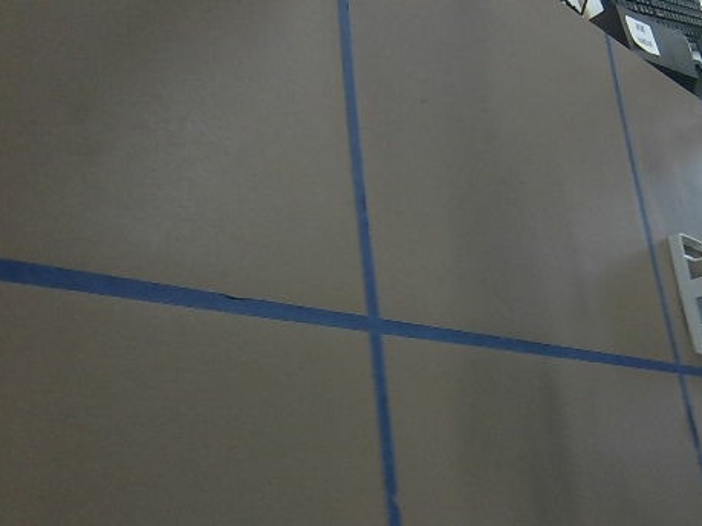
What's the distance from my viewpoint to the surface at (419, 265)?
19.0 inches
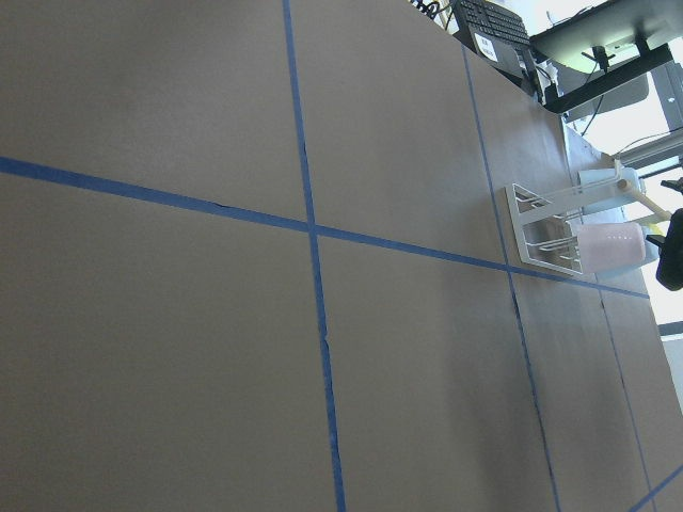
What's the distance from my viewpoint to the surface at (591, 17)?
38.8 inches
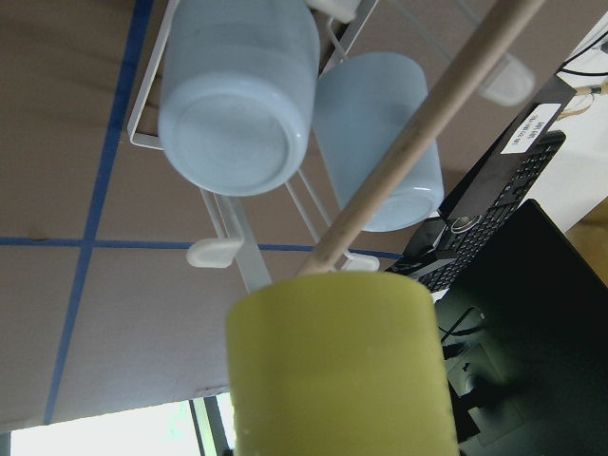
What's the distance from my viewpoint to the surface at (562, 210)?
39.1 inches
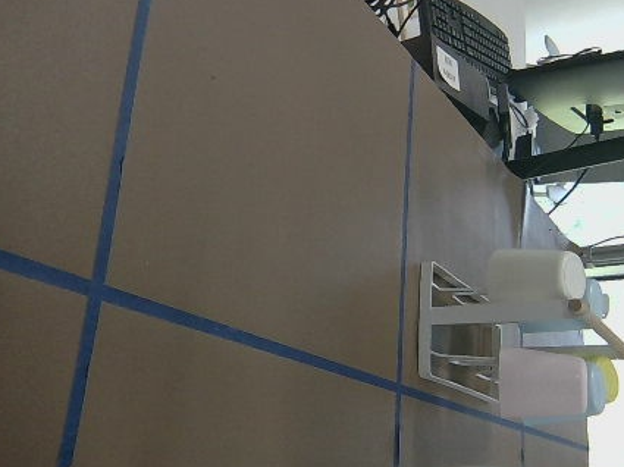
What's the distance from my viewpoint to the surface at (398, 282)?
28.9 inches
